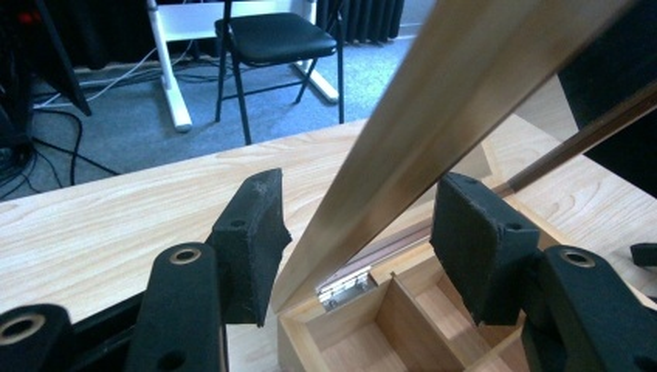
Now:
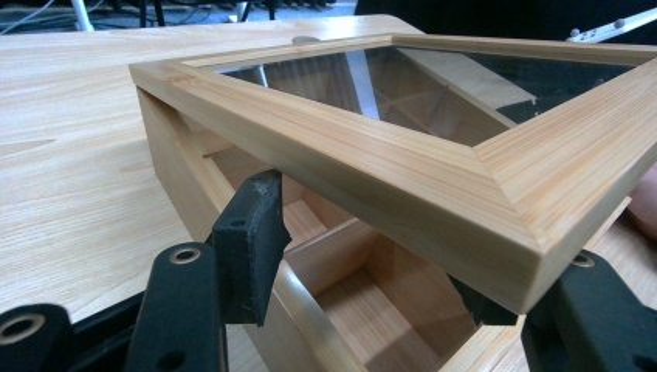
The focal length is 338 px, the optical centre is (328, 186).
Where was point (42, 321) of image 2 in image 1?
on the gripper
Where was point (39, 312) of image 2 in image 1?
on the gripper
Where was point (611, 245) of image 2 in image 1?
out of view
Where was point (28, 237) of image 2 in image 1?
out of view
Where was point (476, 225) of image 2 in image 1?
out of view
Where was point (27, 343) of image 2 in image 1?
on the gripper
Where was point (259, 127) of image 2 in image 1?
out of view
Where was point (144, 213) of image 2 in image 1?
out of view
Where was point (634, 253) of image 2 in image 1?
out of view
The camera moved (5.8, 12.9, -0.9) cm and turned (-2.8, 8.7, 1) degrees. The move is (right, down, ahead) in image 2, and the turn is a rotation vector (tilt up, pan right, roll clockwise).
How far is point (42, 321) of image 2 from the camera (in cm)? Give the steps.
Match in image 1: it moves with the camera, so can't triangulate
Depth by eye: about 5.5 cm
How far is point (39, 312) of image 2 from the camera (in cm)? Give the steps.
Match in image 1: it moves with the camera, so can't triangulate
Depth by eye: about 5.7 cm
